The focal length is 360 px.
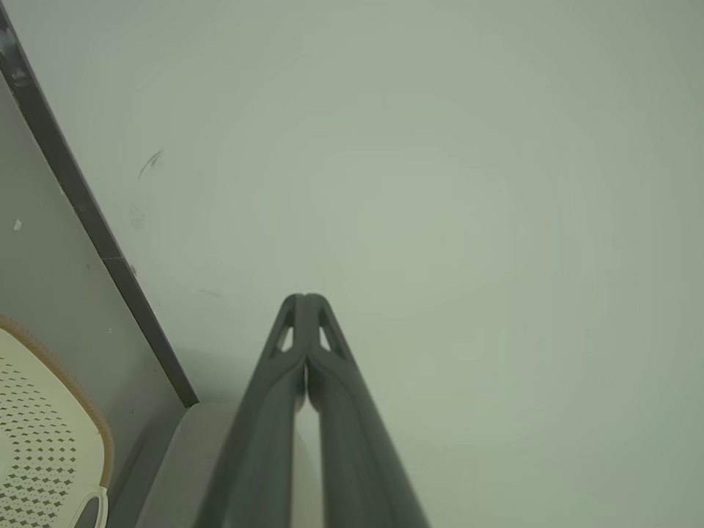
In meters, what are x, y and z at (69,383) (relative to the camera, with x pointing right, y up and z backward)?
(-0.303, -0.130, -0.345)

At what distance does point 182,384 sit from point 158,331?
0.559 feet

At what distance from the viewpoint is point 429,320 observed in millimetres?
654

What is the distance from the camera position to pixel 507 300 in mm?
620

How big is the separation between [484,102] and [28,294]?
65.9 centimetres

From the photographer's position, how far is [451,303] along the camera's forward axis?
63.2 centimetres

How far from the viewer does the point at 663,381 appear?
0.708 meters

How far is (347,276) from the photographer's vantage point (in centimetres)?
60.4

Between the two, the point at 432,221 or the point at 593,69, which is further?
the point at 432,221

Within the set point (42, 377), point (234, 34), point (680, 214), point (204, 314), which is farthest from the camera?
point (204, 314)

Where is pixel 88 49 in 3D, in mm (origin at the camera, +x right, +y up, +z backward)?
(-339, 279, -402)

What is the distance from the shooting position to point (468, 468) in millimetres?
911

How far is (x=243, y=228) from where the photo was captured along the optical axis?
55.2 cm

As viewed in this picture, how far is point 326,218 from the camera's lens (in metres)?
0.543

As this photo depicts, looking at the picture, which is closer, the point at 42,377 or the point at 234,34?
the point at 42,377

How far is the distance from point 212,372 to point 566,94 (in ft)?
2.556

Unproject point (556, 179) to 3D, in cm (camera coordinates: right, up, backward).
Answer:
(27.7, 11.5, -50.4)

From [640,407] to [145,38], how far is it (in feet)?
3.494

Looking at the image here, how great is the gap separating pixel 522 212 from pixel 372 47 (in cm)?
30.8

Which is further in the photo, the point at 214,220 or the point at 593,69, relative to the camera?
the point at 214,220

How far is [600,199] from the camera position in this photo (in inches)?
20.36

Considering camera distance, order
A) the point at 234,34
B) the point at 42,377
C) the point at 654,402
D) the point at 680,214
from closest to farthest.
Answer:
the point at 42,377 < the point at 234,34 < the point at 680,214 < the point at 654,402

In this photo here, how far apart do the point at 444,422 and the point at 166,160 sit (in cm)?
76.3
